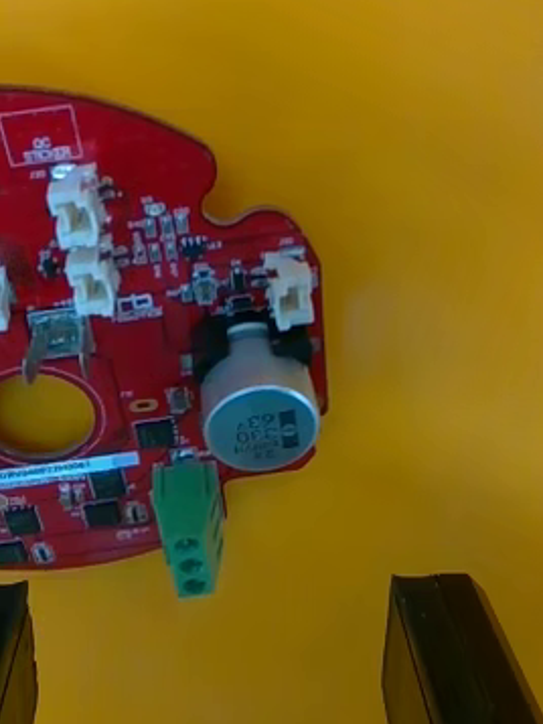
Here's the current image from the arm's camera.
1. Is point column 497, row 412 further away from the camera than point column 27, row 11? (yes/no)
yes
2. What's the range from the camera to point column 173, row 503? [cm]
13.2cm or so.
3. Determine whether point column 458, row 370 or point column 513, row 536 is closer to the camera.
Point column 458, row 370 is nearer.
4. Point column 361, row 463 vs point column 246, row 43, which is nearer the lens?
Point column 246, row 43 is closer to the camera.
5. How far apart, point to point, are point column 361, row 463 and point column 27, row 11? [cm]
Estimated: 9.4cm.
